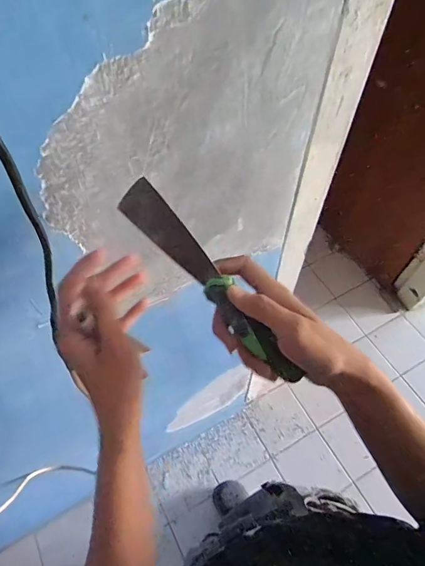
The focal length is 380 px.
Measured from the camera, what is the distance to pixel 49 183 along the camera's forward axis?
0.877 ft

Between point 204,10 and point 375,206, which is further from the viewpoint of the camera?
point 375,206

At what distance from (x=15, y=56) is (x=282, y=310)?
0.719 feet

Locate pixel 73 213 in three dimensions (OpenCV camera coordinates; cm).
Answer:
(-11.0, -5.5, 30.0)

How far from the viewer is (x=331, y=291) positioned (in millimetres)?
1678

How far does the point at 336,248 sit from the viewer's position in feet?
5.556

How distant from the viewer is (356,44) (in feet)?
1.030

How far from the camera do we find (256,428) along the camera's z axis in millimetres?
1390

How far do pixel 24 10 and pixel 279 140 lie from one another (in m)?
0.229

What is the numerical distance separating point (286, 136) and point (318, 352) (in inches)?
8.00

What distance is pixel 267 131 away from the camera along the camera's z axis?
1.107ft

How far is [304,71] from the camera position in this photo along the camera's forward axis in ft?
0.995

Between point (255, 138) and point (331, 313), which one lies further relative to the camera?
point (331, 313)

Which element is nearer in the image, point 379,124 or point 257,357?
point 257,357

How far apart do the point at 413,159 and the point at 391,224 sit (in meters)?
0.262

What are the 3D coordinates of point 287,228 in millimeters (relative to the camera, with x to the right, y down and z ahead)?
(99, -72, 505)

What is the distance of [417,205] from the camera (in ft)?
4.319

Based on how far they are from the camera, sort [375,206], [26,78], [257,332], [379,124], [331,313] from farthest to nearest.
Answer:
1. [331,313]
2. [375,206]
3. [379,124]
4. [257,332]
5. [26,78]

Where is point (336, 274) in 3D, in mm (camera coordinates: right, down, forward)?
(552, -38, 1687)

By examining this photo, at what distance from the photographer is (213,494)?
1277 mm

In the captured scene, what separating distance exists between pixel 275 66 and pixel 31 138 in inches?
7.20

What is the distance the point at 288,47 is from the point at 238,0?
0.194 ft

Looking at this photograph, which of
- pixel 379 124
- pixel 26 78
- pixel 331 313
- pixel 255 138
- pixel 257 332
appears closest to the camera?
pixel 26 78
